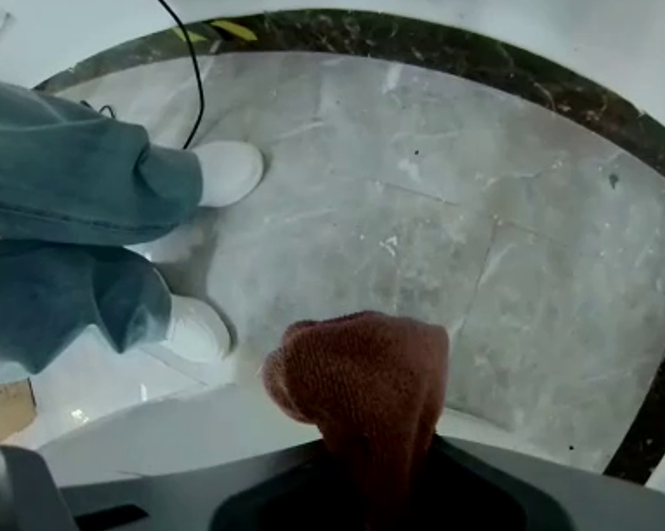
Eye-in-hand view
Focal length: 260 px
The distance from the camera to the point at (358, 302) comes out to 36.8 centimetres.
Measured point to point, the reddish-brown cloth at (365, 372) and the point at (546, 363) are 37.5 centimetres apart.
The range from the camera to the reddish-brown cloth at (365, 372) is 8.2 centimetres.
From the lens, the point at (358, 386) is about 7.9 centimetres away.
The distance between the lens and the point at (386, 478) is 6.8 centimetres.
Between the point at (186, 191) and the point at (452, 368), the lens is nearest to the point at (452, 368).
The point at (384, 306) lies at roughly 35.7 centimetres from the camera.
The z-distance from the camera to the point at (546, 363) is 28.2 centimetres.
